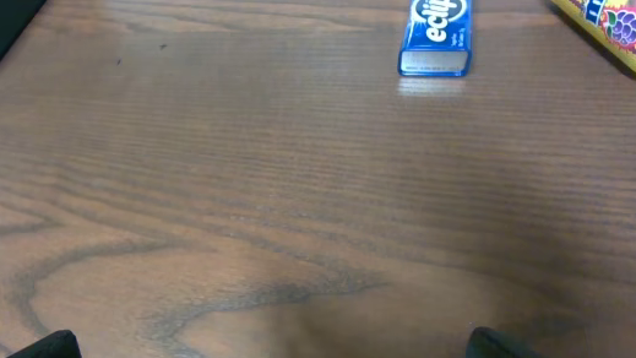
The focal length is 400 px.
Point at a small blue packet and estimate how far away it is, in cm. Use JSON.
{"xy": [436, 42], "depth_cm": 22.4}
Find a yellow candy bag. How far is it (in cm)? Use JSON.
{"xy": [619, 20], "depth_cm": 20.2}
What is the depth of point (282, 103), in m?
0.255
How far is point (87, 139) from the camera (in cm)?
27.7
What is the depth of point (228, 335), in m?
0.189
